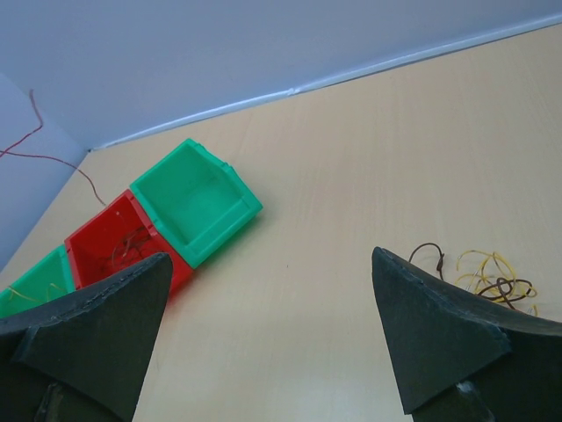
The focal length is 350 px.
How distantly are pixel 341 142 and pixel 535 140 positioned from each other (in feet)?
0.771

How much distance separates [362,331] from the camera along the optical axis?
329 millimetres

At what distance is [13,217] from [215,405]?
712 millimetres

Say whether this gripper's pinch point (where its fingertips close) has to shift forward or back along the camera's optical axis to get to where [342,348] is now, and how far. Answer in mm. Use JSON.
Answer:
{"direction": "forward", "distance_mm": 178}

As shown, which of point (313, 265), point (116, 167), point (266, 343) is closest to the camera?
point (266, 343)

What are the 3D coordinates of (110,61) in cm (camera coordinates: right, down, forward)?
(-36.1, -31.8, 72.0)

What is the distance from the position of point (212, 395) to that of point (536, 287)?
12.54 inches

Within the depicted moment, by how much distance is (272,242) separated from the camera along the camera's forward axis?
1.462 feet

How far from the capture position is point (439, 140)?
0.438 meters

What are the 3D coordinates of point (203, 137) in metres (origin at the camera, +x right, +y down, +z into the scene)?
(-0.158, -0.152, 0.691)

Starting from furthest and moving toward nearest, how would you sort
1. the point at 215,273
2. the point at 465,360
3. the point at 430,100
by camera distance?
1. the point at 430,100
2. the point at 215,273
3. the point at 465,360

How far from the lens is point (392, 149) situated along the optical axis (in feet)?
1.510

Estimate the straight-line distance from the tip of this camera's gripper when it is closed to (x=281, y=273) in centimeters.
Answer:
26.6

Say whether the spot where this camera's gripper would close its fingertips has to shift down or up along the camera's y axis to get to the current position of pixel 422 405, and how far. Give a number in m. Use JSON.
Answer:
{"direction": "down", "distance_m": 0.035}

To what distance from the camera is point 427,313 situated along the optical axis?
9.2cm

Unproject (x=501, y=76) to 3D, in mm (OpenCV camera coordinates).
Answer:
(296, -186, 463)

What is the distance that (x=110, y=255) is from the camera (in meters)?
0.538

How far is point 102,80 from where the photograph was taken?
2.512 feet

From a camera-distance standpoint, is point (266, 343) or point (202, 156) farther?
point (202, 156)

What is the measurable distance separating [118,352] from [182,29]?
665 millimetres

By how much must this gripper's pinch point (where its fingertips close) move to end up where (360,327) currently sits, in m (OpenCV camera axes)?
(0.080, 0.090, 0.183)

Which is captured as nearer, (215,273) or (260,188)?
(215,273)

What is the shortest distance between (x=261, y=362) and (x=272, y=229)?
169 millimetres

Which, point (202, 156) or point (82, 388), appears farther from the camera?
point (202, 156)

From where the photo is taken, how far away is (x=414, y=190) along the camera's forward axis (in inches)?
15.99

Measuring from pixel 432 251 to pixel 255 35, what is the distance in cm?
48.4

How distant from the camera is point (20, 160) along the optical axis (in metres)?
0.795
